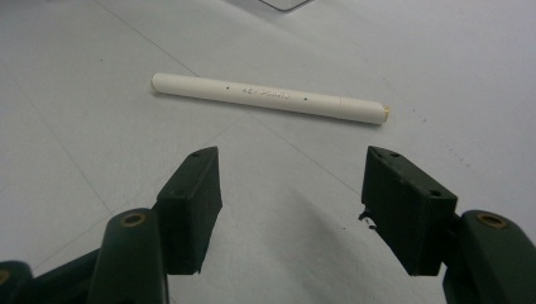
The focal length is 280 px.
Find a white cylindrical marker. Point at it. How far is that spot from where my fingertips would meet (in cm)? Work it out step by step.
Where the fingertips would meet: pixel (289, 167), depth ≈ 11.2 cm
White cylindrical marker: pixel (268, 98), depth ≈ 16.5 cm
Ahead = object depth − fingertip depth = 16.5 − 11.2 = 5.3 cm
Right of the fingertips ≈ -0.8 cm
Down from the fingertips ≈ -3.8 cm
Straight-line distance = √(ahead² + right² + down²) = √(5.3² + (-0.8)² + (-3.8)²) = 6.6 cm
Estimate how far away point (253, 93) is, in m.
0.166
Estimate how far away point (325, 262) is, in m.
0.120
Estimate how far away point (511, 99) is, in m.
0.178
